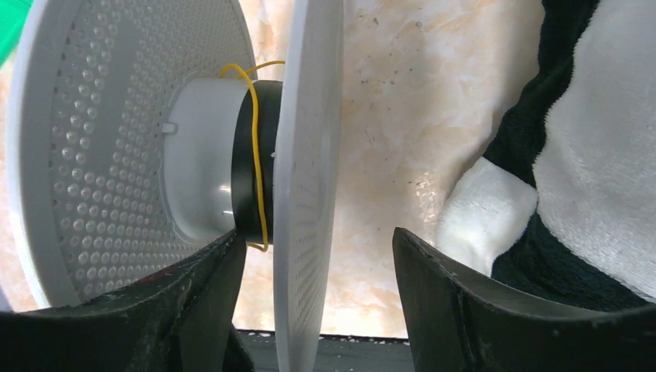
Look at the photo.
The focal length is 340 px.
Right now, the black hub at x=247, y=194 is 0.037m from the gripper tips.
